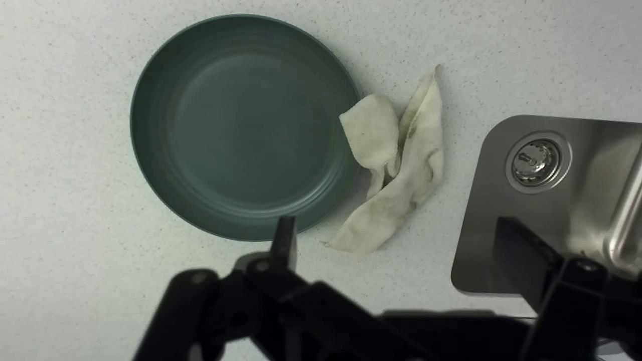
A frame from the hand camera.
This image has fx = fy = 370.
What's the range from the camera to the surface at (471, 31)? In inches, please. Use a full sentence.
The range from the camera to the surface at (471, 31) is 15.9 inches.
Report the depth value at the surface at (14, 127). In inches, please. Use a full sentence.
From the lens, the surface at (14, 127) is about 16.3 inches away.
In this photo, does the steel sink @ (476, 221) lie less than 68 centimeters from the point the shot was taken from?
yes
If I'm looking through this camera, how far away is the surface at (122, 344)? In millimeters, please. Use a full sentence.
The estimated depth of the surface at (122, 344) from the camera is 538 millimeters.
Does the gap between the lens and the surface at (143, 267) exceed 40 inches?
no
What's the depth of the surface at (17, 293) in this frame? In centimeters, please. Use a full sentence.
From the lens, the surface at (17, 293) is about 49.4 centimeters away.
